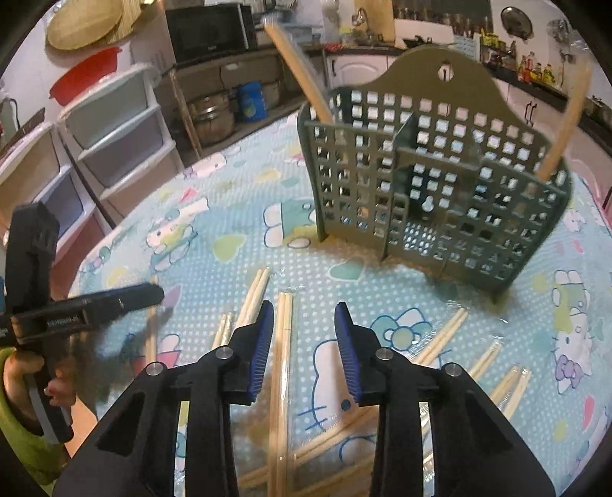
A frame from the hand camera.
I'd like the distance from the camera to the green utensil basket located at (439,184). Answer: 0.118 meters
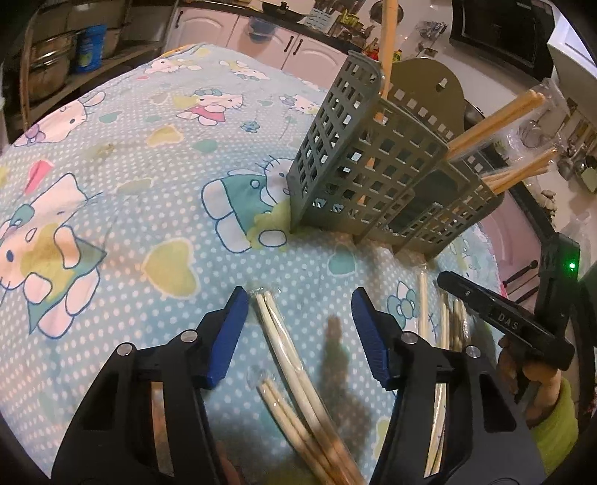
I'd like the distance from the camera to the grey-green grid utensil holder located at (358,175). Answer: 0.135 meters
